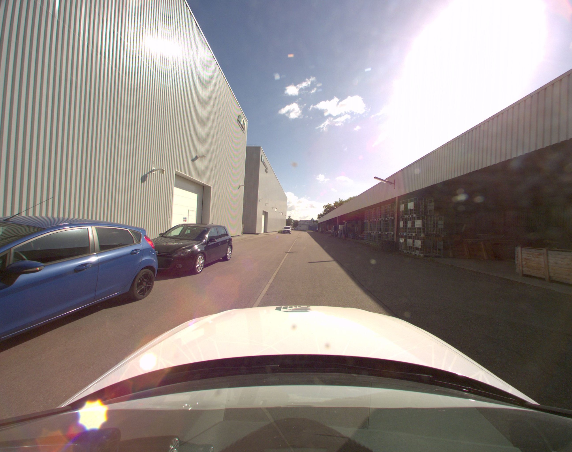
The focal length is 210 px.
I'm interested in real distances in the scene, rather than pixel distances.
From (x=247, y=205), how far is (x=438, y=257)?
28486 millimetres

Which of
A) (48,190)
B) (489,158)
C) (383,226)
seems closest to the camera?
(48,190)

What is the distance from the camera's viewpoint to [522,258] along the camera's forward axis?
7.27m

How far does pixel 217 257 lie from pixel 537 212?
86.1ft

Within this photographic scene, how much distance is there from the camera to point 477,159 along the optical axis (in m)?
8.27

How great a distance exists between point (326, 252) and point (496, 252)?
9.27m

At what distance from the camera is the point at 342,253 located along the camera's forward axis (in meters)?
13.1

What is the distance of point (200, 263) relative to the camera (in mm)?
6461

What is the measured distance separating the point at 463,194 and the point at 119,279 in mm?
24137

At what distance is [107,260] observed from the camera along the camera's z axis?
10.9ft

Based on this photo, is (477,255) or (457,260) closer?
(457,260)

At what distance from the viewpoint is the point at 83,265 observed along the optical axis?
292 centimetres

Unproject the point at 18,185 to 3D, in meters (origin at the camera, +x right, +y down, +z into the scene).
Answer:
(-7.28, -1.02, 5.73)

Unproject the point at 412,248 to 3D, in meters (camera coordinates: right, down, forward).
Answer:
(7.80, 1.48, 13.61)

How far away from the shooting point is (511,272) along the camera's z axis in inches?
310

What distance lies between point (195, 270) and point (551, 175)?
63.2 ft

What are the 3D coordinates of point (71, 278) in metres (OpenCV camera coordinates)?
(-2.84, 0.69, 2.79)

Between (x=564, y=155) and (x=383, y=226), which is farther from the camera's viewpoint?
(x=383, y=226)

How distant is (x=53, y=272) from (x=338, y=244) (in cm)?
1937

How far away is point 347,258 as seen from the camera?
34.7ft

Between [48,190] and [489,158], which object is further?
[489,158]

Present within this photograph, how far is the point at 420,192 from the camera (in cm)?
2053

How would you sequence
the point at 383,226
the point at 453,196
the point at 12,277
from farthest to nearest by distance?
the point at 453,196 → the point at 383,226 → the point at 12,277
